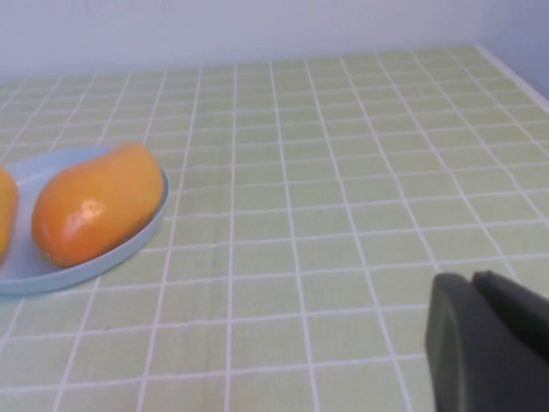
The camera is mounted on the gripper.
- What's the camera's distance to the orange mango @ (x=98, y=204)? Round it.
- The camera is 38 centimeters from the orange mango @ (x=98, y=204).
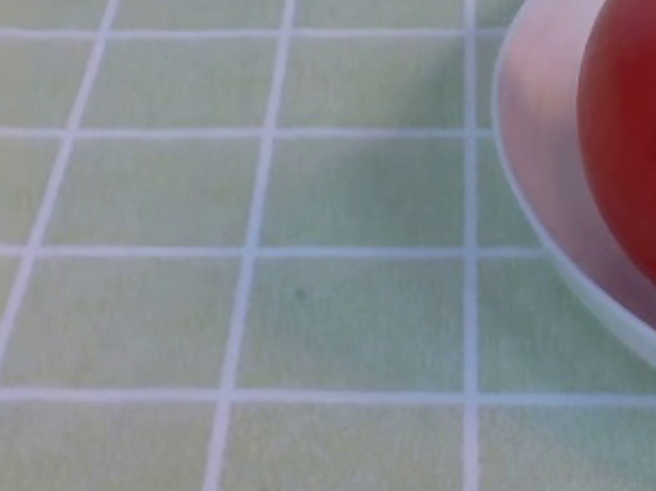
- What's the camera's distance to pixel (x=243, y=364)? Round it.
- The camera is 28 centimeters from pixel (x=243, y=364).
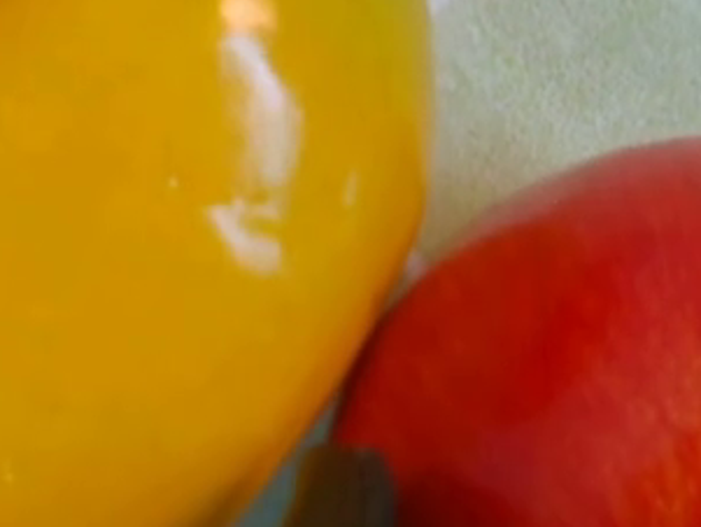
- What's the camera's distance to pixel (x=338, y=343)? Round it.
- The camera is 12 centimeters from pixel (x=338, y=343).
